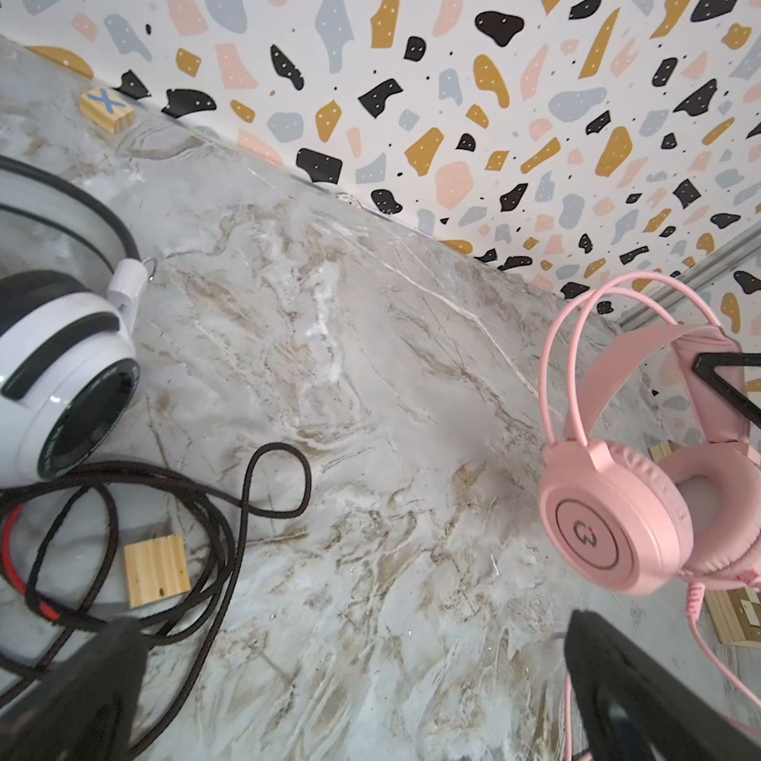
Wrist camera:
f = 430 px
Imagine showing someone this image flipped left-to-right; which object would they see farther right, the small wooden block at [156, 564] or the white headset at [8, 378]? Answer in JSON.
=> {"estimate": "the white headset"}
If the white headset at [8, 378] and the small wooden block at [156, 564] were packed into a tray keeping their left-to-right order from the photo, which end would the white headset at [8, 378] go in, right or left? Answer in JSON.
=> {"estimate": "left"}
